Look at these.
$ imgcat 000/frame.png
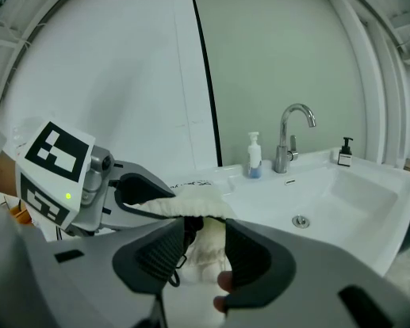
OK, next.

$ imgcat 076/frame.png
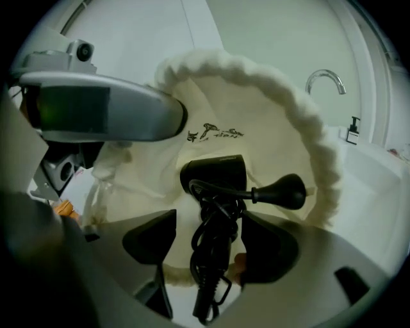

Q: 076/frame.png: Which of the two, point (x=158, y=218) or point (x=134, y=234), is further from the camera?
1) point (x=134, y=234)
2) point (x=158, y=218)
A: 2) point (x=158, y=218)
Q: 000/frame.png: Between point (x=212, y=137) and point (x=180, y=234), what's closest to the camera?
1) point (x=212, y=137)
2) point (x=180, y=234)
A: 2) point (x=180, y=234)
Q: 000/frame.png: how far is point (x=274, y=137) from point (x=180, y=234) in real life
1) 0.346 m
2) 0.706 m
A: 2) 0.706 m
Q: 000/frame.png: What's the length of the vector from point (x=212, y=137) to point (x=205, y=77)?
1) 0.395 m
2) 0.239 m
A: 2) 0.239 m
